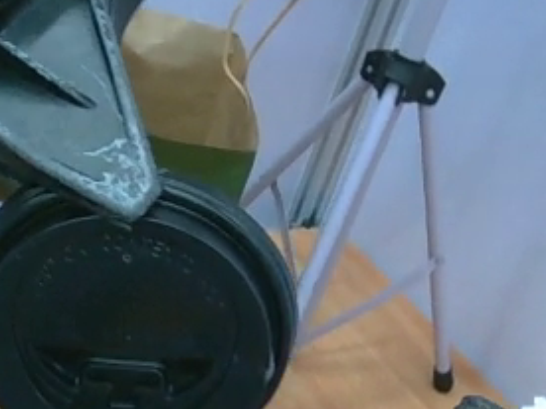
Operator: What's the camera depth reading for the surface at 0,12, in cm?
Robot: approx. 23.6 centimeters
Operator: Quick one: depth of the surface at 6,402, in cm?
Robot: approx. 22.2 centimeters
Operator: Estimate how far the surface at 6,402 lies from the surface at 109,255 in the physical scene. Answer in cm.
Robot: approx. 5.3 centimeters
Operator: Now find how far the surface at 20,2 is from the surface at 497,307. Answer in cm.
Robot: approx. 70.2 centimeters
